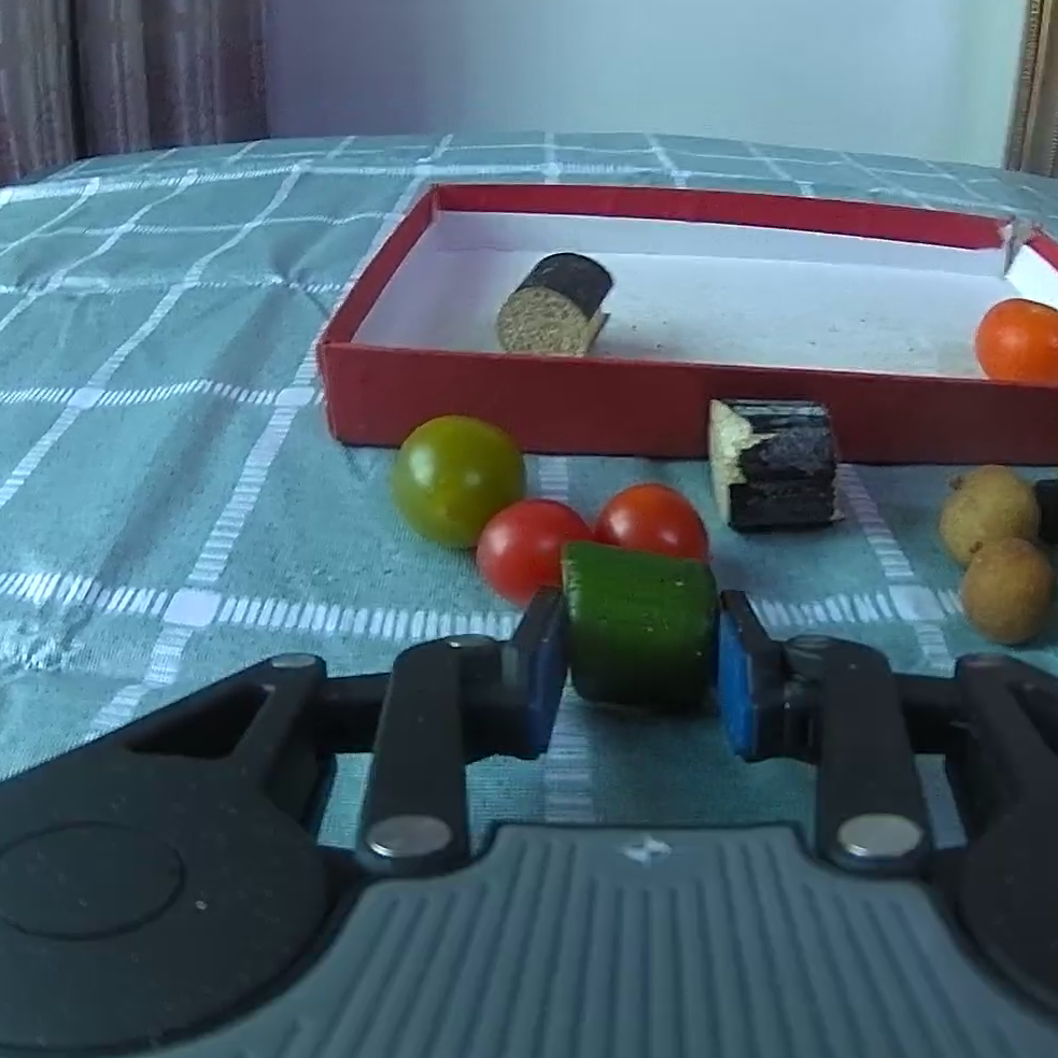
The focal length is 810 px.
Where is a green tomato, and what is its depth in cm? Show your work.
Location: (455, 470)
Opposite edges: (407, 524), (501, 430)
Span in the image = sqrt((501 - 407)^2 + (524 - 430)^2) = 133 px
Physical span: about 3.3 cm
Distance = focal length * physical span / span in the image = 810 * 3.3 / 133 = 20.1 cm
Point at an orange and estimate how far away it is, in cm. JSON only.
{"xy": [1024, 339], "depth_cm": 28.4}
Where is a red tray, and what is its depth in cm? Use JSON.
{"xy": [850, 305], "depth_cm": 35.9}
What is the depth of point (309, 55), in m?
1.18
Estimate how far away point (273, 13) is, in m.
1.15
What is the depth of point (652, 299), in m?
0.34
